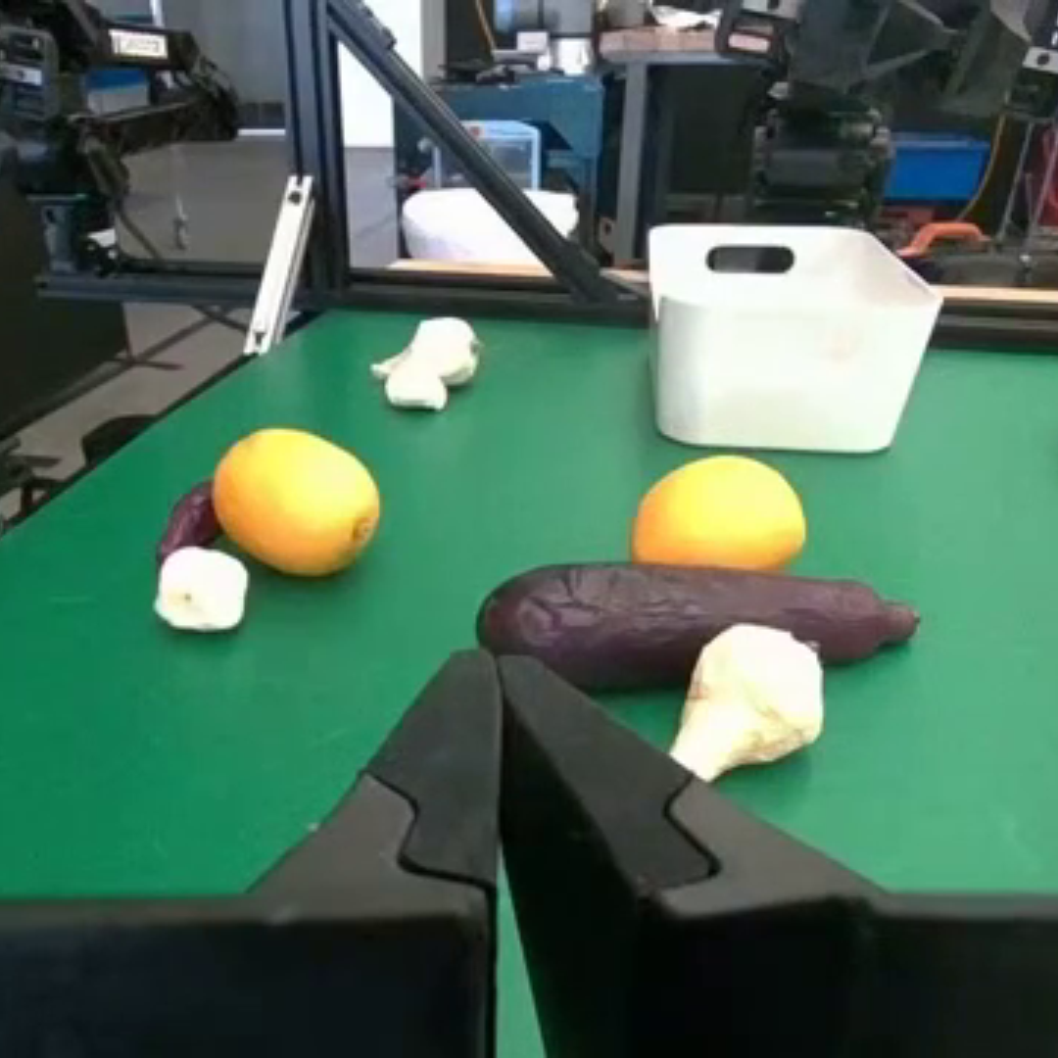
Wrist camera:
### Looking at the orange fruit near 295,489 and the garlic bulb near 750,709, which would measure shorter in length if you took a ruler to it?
garlic bulb

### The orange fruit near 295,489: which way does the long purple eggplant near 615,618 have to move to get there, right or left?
left

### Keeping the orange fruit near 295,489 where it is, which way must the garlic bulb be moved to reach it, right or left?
left

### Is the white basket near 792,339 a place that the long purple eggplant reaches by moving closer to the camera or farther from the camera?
farther

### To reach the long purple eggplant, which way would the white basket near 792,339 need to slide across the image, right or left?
left

